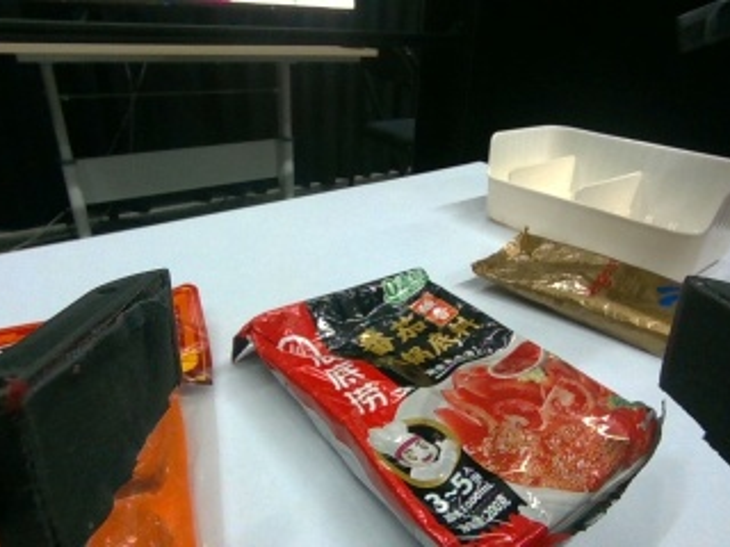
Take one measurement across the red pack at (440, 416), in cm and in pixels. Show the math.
True size ≈ 19.8 cm
Edges: (267, 312), (597, 511)
Apparent size = √((597 - 267)² + (511 - 312)²) = 385 px
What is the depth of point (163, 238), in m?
0.47
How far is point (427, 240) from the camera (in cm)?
49.9
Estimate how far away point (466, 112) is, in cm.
151.2
